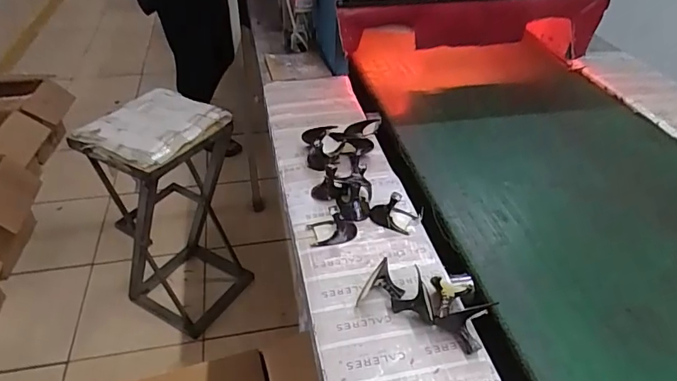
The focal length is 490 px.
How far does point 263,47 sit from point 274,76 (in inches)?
8.89

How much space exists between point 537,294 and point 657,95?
0.725 meters

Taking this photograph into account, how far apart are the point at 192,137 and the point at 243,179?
86.7 cm

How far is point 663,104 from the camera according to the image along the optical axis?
1.085 metres

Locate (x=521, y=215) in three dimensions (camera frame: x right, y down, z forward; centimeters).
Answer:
(30.3, 4.2, 81.0)

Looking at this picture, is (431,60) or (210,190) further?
(210,190)

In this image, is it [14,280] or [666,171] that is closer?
[666,171]

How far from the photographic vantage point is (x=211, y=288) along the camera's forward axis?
1.689 meters

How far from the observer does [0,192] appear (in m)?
1.674

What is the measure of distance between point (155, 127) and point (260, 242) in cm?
68.3

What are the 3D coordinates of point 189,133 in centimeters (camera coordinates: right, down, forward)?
(-38.2, -14.5, 124.8)

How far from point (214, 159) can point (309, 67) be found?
1.395 feet

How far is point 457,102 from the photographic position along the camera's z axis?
1144 millimetres

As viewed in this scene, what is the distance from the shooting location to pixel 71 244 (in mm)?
1830

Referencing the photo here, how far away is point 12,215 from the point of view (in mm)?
1637

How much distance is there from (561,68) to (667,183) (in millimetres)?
463

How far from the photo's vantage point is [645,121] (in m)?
1.026

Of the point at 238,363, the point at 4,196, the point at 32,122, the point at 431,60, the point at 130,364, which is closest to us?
the point at 238,363

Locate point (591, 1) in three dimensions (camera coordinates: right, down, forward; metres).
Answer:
(0.608, -0.454, 1.173)

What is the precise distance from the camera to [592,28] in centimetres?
121.3

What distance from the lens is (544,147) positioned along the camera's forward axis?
3.118 ft

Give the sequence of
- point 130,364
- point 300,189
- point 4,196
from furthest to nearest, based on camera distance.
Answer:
point 4,196 → point 130,364 → point 300,189

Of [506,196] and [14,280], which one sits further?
[14,280]
